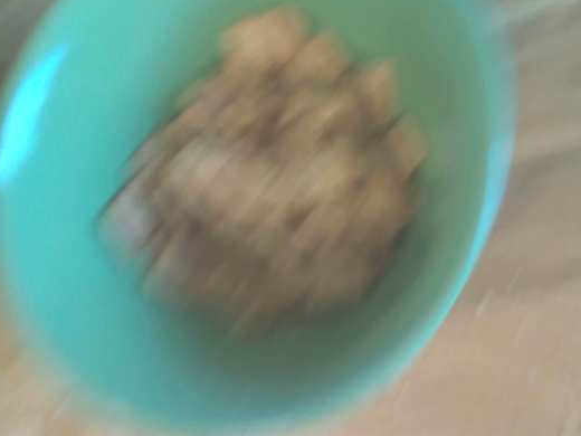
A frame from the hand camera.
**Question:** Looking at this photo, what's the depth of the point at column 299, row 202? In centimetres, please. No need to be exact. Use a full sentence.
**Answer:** From the viewpoint of this photo, the point at column 299, row 202 is 23cm away.

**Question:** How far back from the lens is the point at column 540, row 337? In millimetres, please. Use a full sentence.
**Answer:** From the lens, the point at column 540, row 337 is about 235mm away.

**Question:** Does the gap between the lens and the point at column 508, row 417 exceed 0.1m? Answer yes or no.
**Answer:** Yes.

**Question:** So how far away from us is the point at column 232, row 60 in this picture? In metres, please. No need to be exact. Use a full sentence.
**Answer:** From where the picture was taken, the point at column 232, row 60 is about 0.25m away.

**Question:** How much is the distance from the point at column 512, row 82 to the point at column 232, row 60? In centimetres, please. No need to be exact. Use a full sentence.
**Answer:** In the real scene, the point at column 512, row 82 and the point at column 232, row 60 are separated by 11cm, point to point.

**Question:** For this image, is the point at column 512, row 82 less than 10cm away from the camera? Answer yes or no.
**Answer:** No.

